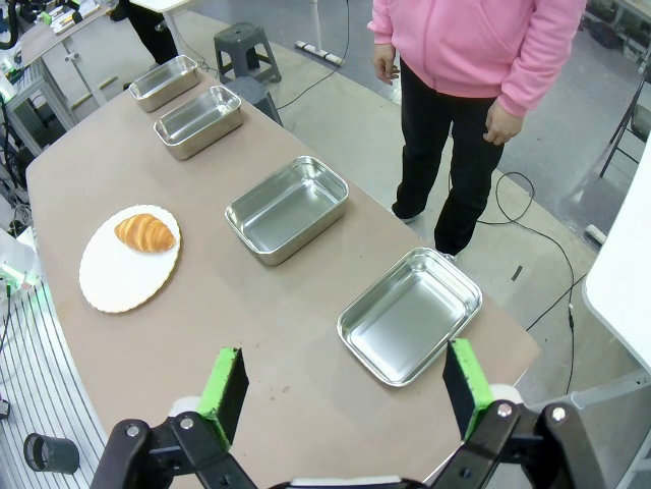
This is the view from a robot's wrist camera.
For this image, determine the depth of the bread at pixel (146, 231). Give it in millimeters. Reply in plain English.
Answer: Around 590 mm.
Range to the spot at (289, 67)? Give it in millimeters. Reply in plain English.
Answer: Roughly 2442 mm from the viewpoint.
From the camera, how far is the spot at (626, 119)? Give it in millimeters. Reply in plain English.
Answer: Its depth is about 1413 mm.
Not the pixel distance, the real one: how far is the spot at (626, 119) from the bread at pixel (146, 231)? Give it in millimeters. Reply in plain English.
Answer: Approximately 2216 mm.
